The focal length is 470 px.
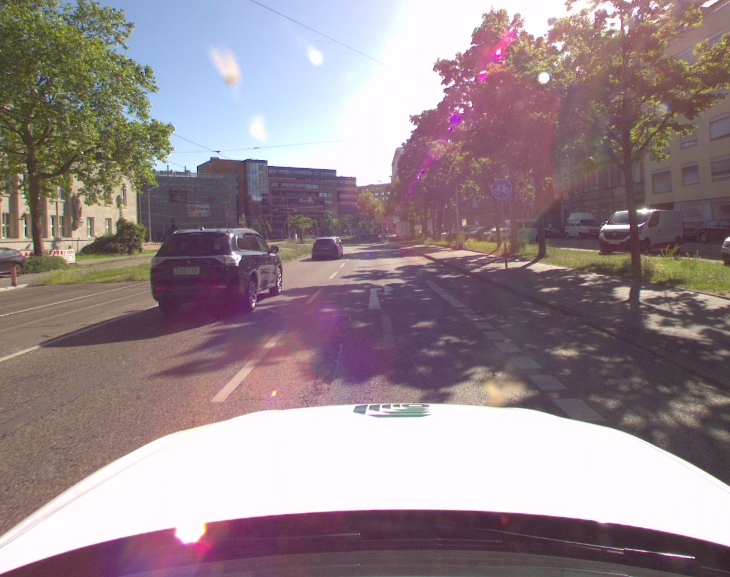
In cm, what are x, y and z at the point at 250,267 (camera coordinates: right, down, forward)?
(-215, -43, 903)

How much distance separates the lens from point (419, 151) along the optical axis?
4573 centimetres

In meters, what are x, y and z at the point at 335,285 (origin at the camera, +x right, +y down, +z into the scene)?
(-0.87, -0.14, 14.58)

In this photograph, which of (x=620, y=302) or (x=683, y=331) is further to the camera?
(x=620, y=302)

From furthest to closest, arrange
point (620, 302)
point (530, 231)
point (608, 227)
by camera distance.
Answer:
point (530, 231) > point (608, 227) > point (620, 302)

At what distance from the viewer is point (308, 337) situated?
7277 millimetres

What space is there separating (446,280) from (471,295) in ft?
12.1

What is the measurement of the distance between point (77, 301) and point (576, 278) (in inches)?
525

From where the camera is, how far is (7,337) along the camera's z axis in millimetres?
8428

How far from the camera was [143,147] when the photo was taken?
31.4 meters

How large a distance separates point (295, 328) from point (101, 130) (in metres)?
24.9

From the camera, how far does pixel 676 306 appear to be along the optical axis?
8035mm

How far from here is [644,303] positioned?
8.61 m

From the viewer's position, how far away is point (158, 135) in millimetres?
31824

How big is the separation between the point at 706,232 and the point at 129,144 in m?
37.4

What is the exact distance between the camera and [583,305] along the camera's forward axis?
9.03 metres

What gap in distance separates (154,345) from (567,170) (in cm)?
5403

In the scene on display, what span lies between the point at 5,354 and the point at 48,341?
815 millimetres

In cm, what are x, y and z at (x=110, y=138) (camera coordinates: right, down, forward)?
(-1508, -889, 2757)

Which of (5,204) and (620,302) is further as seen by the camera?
(5,204)

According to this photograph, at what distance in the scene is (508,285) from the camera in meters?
12.4

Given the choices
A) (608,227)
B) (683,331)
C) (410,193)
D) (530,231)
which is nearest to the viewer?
(683,331)

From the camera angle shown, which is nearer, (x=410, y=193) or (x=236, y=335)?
(x=236, y=335)
